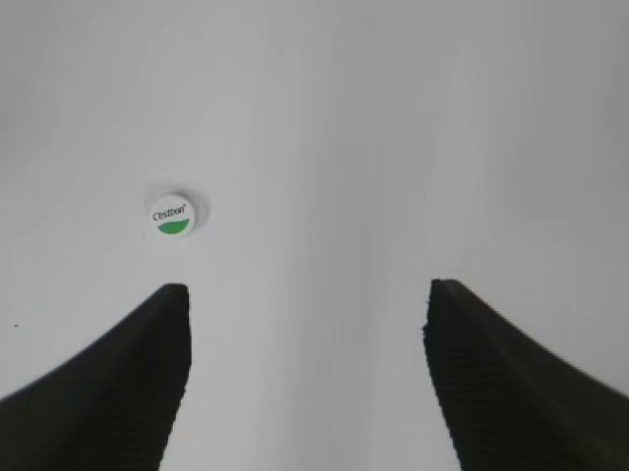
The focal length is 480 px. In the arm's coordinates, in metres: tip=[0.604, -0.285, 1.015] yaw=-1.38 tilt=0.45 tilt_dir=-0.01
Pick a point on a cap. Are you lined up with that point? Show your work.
Cap: pixel (173, 213)
Spot straight below the gripper: (275, 259)
Gap right in the image ≈ -0.068 m
Gap up in the image ≈ 0.032 m
Image right, in the arm's axes = (cos(yaw), sin(yaw)) = (cos(-1.38), sin(-1.38)) = (0.190, -0.982)
Image up, in the arm's axes = (-sin(yaw), cos(yaw)) = (0.982, 0.190)
Move = gap right × image right + gap up × image up = -0.068 × (0.190, -0.982) + 0.032 × (0.982, 0.190) = (0.019, 0.073) m
Target = tip + move = (0.604, -0.285) + (0.019, 0.073) = (0.623, -0.212) m
Distance to move = √(0.019² + 0.073²) = 0.075 m
Lined up (within 0.02 m)? 0.075 ≥ 0.02, so no
